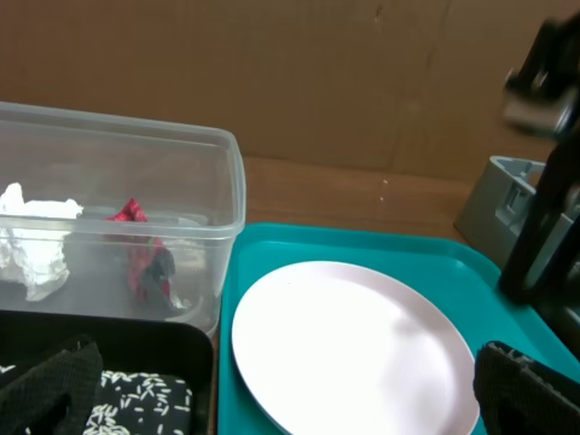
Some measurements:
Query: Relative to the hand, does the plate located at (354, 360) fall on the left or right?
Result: Pretty sure it's right.
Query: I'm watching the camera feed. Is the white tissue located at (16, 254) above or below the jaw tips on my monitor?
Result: The white tissue located at (16, 254) appears above the jaw tips in the image.
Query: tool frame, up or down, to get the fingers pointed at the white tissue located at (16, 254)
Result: It's down.
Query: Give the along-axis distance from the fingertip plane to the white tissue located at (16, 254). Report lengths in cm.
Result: 13.3cm from the fingertips.
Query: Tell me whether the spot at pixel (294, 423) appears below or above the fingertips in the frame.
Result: The spot at pixel (294, 423) appears below the fingertips in the frame.
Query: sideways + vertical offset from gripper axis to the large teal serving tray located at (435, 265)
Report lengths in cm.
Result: It's 16.3cm to the right and 16.9cm down.
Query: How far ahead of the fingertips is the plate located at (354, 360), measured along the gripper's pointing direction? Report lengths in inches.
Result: Roughly 5.9in ahead of the tips.
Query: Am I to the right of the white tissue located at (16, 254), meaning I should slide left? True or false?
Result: true
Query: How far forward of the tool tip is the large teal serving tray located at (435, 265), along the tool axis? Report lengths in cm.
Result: Still 30.4cm.
